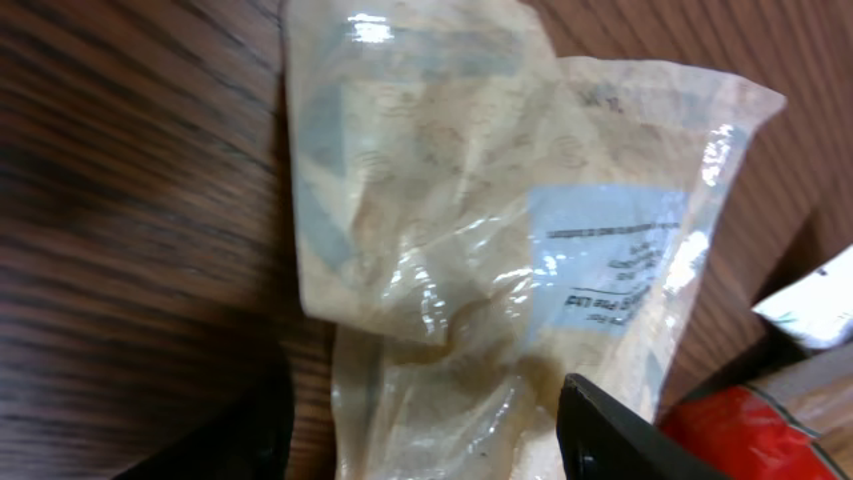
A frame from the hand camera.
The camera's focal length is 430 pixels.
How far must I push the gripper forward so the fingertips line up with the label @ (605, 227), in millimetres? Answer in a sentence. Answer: Depth-wise, along the approach, the label @ (605, 227) lies in front of the fingers by 37 millimetres.
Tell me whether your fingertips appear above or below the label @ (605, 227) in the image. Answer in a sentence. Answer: The fingertips appear below the label @ (605, 227) in the image.
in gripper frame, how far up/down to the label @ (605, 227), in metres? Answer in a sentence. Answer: For the arm to point straight at the label @ (605, 227), its up/down shift in the tool frame is 0.025 metres up.
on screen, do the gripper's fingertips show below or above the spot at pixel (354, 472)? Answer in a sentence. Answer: The gripper's fingertips appear above the spot at pixel (354, 472) in the picture.
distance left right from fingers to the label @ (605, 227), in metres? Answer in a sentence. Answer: I need to move sideways to line up with the label @ (605, 227), and the move is 0.050 metres right.
